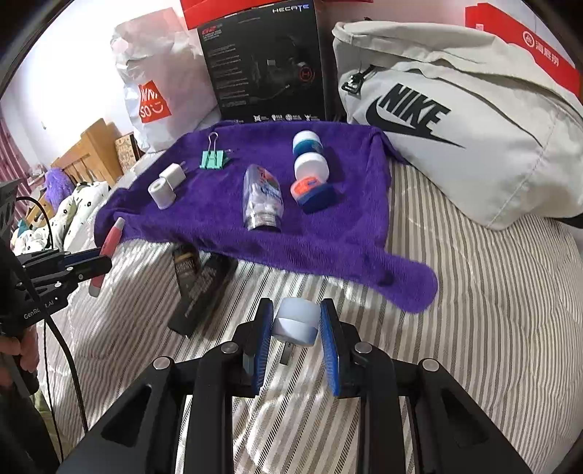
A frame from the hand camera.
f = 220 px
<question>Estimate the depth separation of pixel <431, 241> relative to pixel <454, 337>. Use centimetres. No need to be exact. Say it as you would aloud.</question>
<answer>five centimetres</answer>
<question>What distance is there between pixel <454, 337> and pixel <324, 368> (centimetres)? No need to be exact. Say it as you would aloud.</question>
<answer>ten centimetres</answer>
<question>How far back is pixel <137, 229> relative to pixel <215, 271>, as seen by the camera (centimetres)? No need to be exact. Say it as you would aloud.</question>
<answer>four centimetres</answer>
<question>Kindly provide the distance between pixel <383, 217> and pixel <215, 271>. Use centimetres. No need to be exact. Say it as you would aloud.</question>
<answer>fourteen centimetres</answer>
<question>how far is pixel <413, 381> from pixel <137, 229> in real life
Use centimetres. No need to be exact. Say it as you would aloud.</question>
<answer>twenty-nine centimetres</answer>
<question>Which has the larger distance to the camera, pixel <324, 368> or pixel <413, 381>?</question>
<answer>pixel <324, 368></answer>
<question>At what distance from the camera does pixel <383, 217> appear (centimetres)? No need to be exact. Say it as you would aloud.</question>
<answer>sixteen centimetres</answer>
